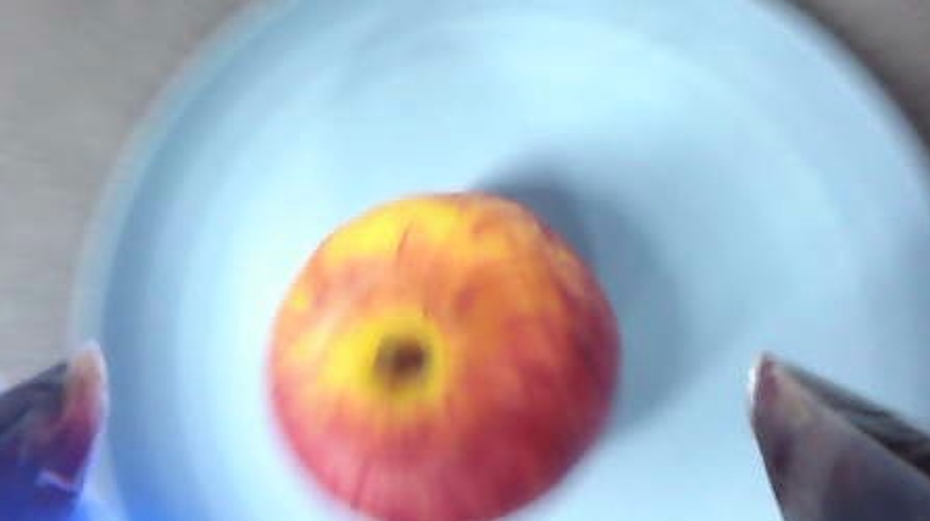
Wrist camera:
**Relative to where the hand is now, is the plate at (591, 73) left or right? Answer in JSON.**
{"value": "right"}

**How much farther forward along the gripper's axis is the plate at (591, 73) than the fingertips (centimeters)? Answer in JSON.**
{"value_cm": 11}

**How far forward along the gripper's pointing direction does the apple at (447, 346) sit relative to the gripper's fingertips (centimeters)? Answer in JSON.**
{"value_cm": 3}

